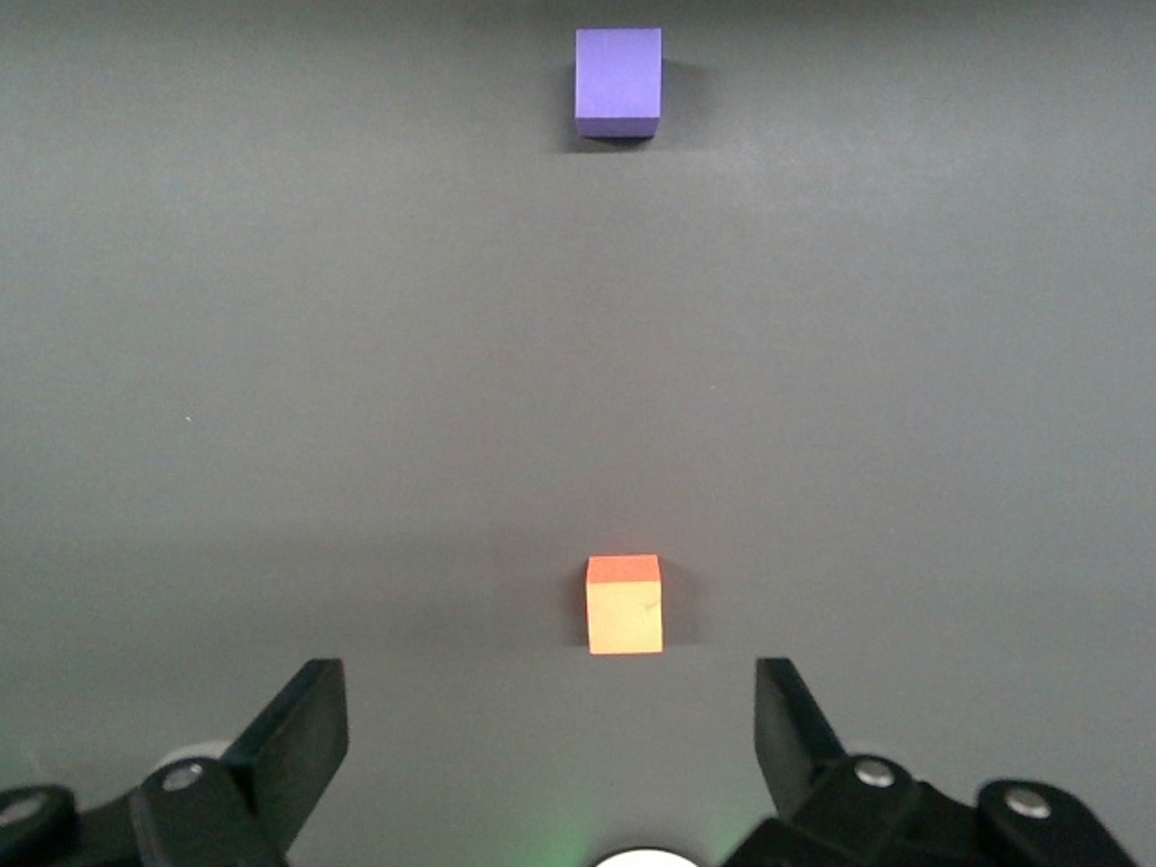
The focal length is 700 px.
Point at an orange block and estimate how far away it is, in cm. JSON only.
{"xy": [624, 586], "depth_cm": 57.2}
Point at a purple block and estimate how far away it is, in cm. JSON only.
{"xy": [616, 62], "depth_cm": 49.8}
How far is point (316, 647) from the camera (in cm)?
65.6
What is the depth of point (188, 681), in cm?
66.9
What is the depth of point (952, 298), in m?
0.572
